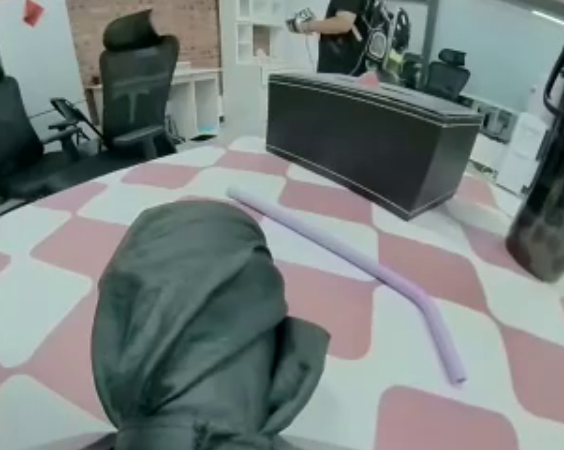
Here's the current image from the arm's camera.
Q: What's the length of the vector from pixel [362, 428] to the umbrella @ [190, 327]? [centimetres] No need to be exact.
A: 9 centimetres.
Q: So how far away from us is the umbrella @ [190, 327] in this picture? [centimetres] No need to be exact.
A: 8 centimetres.
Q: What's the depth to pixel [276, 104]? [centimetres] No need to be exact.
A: 35 centimetres.
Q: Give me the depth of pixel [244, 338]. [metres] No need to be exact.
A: 0.09 metres.
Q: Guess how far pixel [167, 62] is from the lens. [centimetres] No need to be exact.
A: 124 centimetres.
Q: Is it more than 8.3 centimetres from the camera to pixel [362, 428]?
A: Yes.
